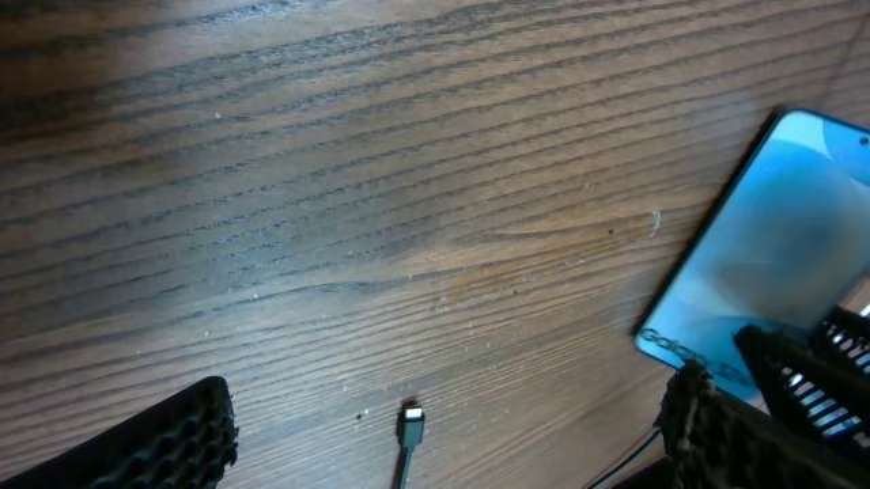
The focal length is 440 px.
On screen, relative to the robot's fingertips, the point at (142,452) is lower.
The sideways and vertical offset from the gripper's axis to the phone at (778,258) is 0.186 m right and 0.039 m down.
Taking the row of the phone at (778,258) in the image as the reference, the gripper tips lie below it.
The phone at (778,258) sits 0.236 m from the gripper's fingertips.
